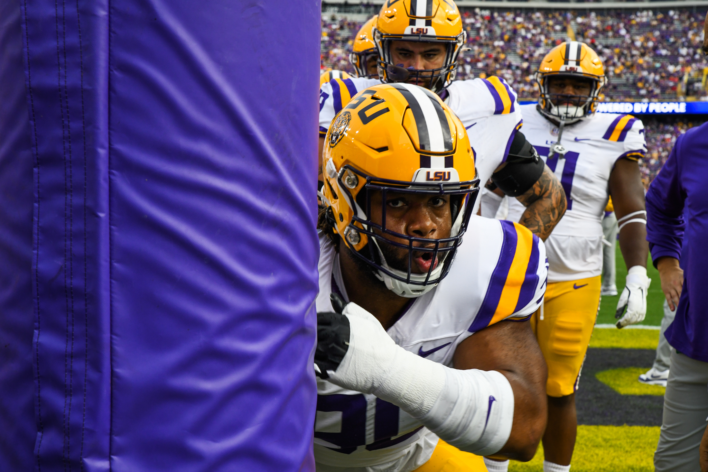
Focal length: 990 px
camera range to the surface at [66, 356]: 1.41 metres
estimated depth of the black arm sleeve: 2.59 metres
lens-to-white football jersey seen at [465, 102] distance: 2.64 metres
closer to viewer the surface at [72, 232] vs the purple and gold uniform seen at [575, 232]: the surface at [72, 232]
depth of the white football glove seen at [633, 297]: 2.98 metres
